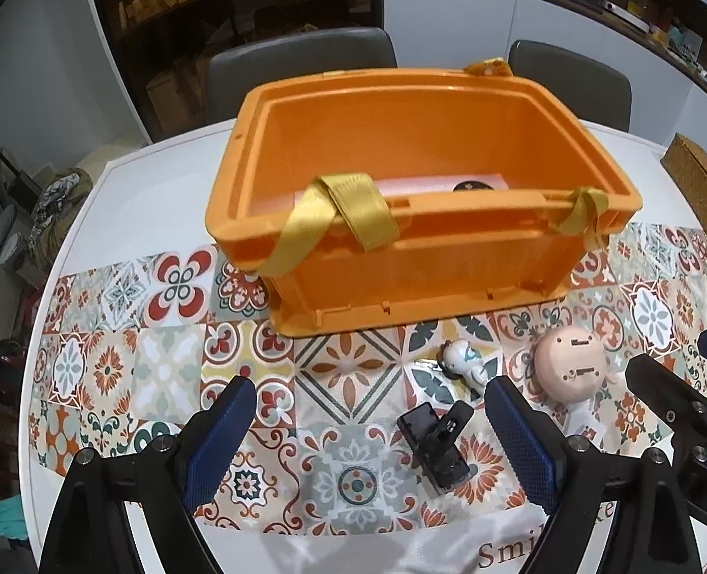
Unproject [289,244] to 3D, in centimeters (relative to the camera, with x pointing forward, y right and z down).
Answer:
(14.8, -3.1, -2.1)

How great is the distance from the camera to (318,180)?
0.144 metres

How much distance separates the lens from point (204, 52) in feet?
2.597

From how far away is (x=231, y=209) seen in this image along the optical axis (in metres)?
0.161

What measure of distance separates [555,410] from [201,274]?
37.9 centimetres

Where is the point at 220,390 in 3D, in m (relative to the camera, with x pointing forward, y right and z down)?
(0.251, -0.120, 0.092)

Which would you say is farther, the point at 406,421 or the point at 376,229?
the point at 406,421

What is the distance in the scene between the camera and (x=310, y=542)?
0.604ft

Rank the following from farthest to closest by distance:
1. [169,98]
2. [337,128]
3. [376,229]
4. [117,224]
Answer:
[169,98] → [117,224] → [337,128] → [376,229]

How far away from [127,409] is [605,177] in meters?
0.486

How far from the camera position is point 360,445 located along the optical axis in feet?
0.733

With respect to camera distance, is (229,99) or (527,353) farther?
(229,99)

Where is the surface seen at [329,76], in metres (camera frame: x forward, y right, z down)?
(0.238, -0.025, -0.192)

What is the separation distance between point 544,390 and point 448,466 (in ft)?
0.376

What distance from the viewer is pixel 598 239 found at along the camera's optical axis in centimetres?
15.3

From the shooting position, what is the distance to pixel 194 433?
7.6cm

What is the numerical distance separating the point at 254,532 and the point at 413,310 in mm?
236

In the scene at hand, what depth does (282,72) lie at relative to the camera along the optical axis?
18.85 inches

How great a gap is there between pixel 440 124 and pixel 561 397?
0.282 meters

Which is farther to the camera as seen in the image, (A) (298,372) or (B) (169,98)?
(B) (169,98)

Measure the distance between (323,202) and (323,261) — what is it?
4.8 centimetres

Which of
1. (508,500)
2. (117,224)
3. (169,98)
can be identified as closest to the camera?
(508,500)

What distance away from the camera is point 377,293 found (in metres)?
0.245
